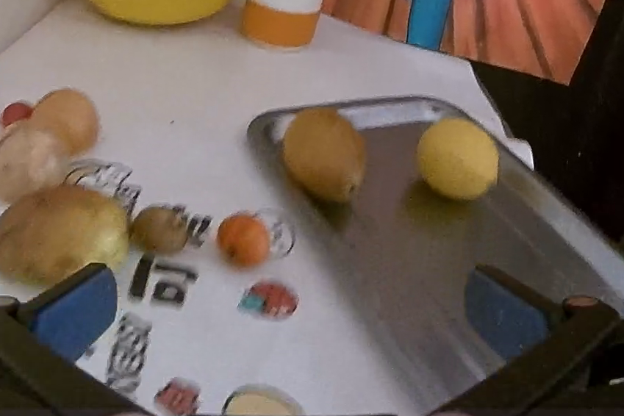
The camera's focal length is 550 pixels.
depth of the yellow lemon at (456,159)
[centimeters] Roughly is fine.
The z-distance from the camera to the yellow lemon at (456,159) is 36 centimeters.
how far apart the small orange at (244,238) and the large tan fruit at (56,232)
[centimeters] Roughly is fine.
The real-world distance between the small orange at (244,238) and the large tan fruit at (56,232) is approximately 10 centimeters.
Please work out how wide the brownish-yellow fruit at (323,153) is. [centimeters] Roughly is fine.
The width of the brownish-yellow fruit at (323,153) is 5 centimeters.
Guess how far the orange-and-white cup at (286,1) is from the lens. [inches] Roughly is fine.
The z-distance from the camera to the orange-and-white cup at (286,1) is 21 inches.
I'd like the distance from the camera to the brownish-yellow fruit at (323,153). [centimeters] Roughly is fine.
The brownish-yellow fruit at (323,153) has a depth from the camera of 34 centimeters.
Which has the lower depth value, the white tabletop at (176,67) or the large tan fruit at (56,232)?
From the camera's viewpoint, the closer of the white tabletop at (176,67) and the large tan fruit at (56,232) is the large tan fruit.
